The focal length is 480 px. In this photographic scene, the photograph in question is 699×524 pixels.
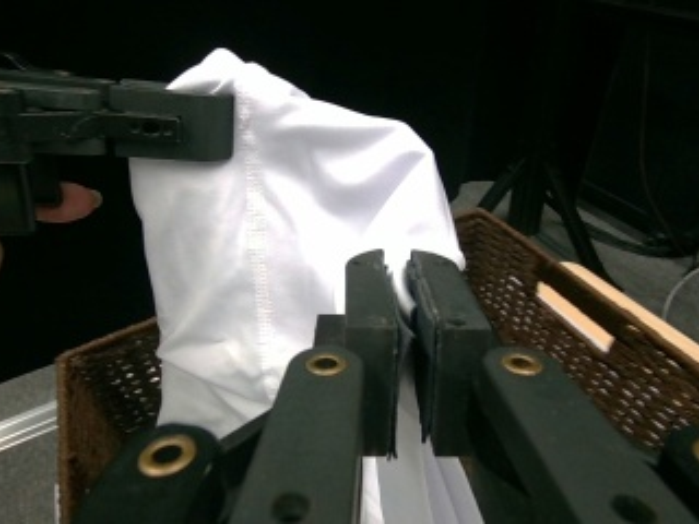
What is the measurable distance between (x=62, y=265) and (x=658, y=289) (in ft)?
5.18

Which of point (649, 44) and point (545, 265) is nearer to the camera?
point (545, 265)

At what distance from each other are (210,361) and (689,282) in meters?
1.60

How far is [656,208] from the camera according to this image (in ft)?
4.56

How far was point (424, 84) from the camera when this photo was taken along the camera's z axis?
1.30m

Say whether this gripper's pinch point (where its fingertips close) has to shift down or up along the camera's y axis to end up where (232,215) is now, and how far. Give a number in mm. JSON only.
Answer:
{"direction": "up", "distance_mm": 24}

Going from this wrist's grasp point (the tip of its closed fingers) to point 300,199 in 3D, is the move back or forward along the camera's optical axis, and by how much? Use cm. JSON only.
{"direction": "forward", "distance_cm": 6.2}

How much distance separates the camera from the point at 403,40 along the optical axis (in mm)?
1204

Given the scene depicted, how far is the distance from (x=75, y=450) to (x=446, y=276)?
0.30 metres

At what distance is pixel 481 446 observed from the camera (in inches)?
2.77

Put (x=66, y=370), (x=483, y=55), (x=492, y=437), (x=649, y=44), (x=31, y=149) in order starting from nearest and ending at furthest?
(x=492, y=437)
(x=31, y=149)
(x=66, y=370)
(x=649, y=44)
(x=483, y=55)

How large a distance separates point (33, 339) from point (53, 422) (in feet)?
0.81

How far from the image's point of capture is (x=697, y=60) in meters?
1.16

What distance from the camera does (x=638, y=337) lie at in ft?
1.09

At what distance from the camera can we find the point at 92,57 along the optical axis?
3.012 feet

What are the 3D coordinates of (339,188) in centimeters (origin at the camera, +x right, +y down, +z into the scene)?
(-0.3, -2.6, 17.2)

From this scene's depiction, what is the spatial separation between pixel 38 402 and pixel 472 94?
1464 mm

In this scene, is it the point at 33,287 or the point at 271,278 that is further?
the point at 33,287

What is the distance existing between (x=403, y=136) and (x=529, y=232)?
5.024 feet

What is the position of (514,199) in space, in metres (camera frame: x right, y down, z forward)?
(0.540, -0.204, 1.541)

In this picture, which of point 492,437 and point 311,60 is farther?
point 311,60

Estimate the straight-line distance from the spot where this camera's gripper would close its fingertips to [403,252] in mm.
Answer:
16

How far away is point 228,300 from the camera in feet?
0.58

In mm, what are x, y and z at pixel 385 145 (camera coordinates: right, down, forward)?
(13, -42, 172)

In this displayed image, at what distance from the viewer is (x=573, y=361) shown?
403mm

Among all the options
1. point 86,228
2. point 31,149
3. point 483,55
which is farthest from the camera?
point 483,55

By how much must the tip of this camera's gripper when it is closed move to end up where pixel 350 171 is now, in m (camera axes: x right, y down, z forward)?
(-0.010, -0.039, 0.059)
